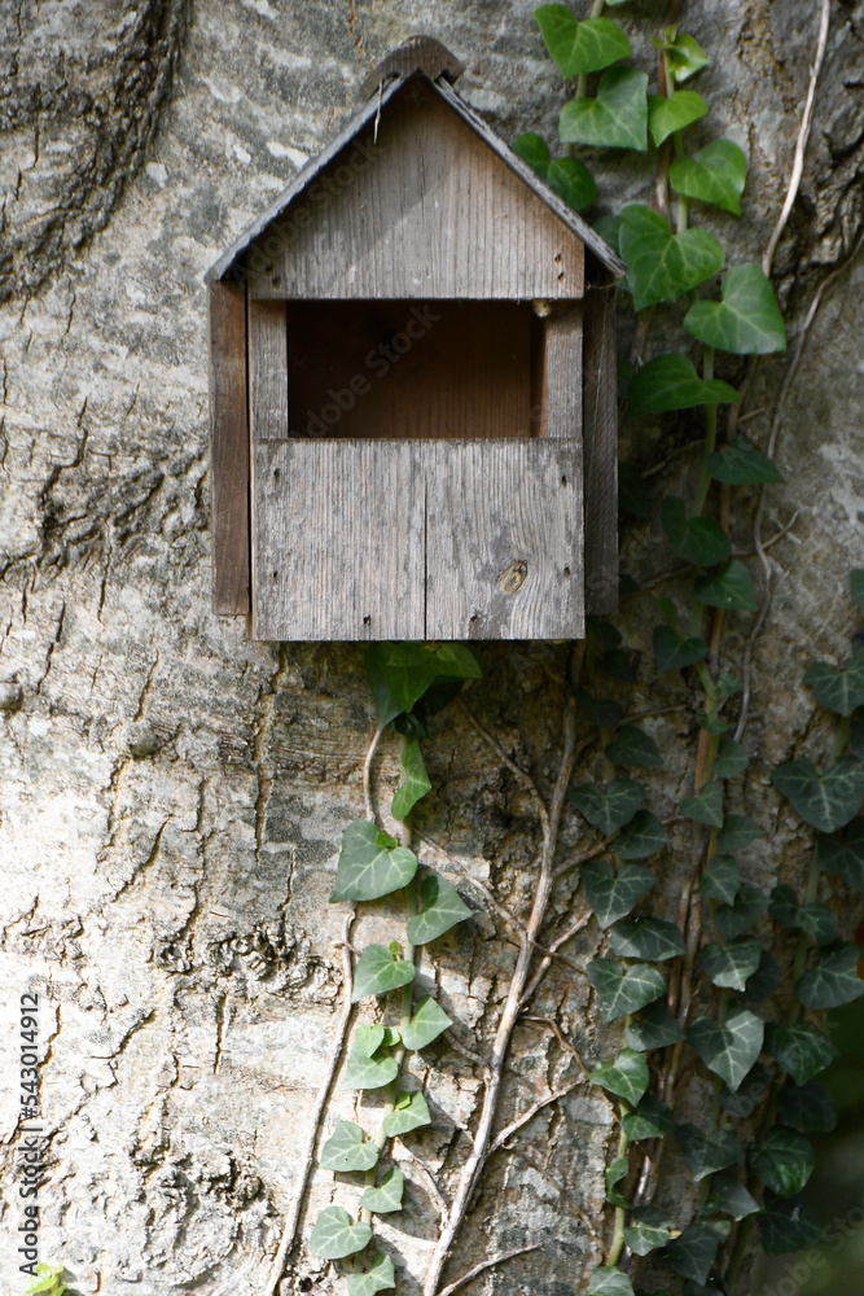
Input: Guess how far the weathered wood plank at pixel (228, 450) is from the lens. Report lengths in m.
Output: 0.663m
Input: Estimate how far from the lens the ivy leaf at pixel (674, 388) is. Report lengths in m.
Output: 0.749m
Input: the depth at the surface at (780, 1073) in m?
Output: 0.815m
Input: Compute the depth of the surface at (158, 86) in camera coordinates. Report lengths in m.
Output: 0.750m
